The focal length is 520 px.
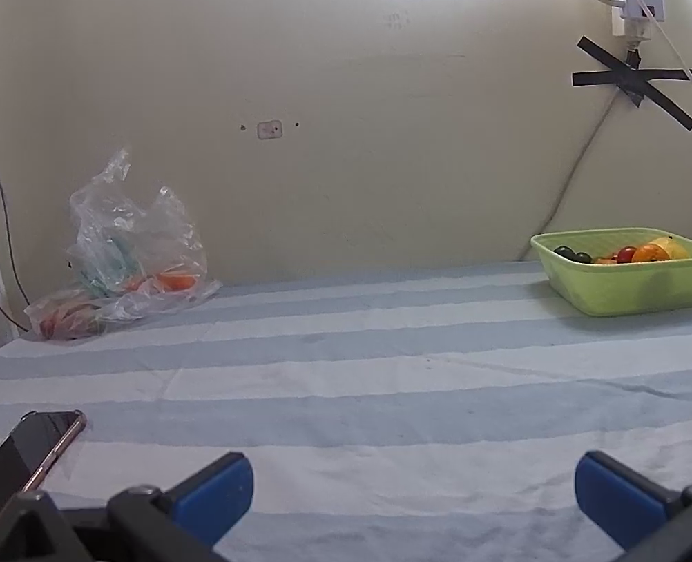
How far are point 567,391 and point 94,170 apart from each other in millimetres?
722

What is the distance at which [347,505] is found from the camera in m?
0.256

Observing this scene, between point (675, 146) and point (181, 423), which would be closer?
point (181, 423)

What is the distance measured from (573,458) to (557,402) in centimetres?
5.8

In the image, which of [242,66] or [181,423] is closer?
[181,423]

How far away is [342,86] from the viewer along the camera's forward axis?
2.135ft

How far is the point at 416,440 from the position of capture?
0.300 meters

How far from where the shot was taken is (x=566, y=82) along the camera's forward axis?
1.992 ft

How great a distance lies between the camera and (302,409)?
356 millimetres

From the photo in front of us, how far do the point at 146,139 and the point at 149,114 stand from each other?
38 millimetres

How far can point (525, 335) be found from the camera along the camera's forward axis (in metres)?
0.416

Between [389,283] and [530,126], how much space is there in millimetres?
282

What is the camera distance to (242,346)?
1.581 ft

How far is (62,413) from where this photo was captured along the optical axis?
0.376 m

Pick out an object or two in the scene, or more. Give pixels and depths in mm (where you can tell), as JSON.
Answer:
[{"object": "crumpled clear plastic bag", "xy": [132, 249]}, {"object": "phone", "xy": [9, 478], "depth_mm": 293}, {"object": "wall", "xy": [573, 179], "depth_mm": 643}, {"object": "light green basket", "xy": [636, 291], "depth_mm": 409}, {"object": "orange fruit", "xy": [649, 253], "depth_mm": 406}]

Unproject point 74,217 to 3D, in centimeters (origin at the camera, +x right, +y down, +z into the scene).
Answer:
(-38.7, -9.7, 65.4)

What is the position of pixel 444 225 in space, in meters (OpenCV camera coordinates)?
(0.132, -0.076, 0.686)

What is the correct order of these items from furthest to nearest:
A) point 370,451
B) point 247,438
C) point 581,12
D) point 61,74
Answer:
point 61,74 > point 581,12 > point 247,438 > point 370,451
